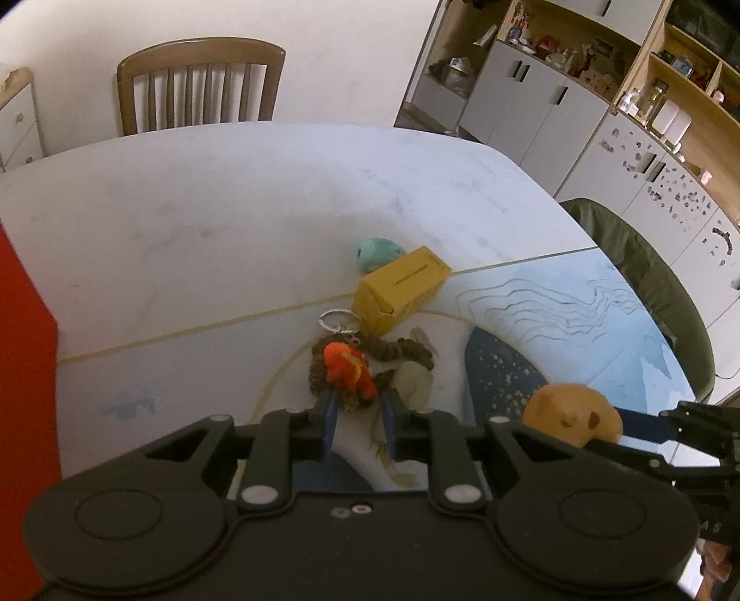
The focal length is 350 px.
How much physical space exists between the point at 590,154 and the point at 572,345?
1.835 meters

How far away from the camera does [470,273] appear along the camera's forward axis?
30.1 cm

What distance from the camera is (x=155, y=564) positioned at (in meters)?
0.036

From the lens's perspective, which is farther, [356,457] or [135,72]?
[135,72]

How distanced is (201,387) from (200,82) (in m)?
0.906

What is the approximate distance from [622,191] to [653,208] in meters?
0.201

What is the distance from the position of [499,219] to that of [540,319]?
0.480 ft

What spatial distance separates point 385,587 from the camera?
0.128ft

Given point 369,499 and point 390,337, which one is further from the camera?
point 390,337

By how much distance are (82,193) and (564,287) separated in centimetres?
51.5

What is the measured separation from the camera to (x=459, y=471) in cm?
6.8

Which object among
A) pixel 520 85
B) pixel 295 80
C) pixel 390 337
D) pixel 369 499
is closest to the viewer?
pixel 369 499

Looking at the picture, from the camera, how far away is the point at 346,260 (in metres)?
0.270

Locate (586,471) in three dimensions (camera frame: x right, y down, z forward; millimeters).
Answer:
(50, 35, 60)

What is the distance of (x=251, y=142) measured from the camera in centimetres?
34.3

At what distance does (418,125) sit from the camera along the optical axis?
240.8cm

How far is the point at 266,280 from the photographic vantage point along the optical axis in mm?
237

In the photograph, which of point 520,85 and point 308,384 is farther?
point 520,85

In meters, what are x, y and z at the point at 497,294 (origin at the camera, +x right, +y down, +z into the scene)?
(0.118, -0.018, 0.295)

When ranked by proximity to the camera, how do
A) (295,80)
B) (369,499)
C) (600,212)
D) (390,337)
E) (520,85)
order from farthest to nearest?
(520,85)
(295,80)
(600,212)
(390,337)
(369,499)

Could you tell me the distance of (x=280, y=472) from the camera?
0.067 m

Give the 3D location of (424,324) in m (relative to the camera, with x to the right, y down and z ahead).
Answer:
(0.043, 0.008, 0.251)

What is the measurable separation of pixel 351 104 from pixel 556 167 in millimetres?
1348
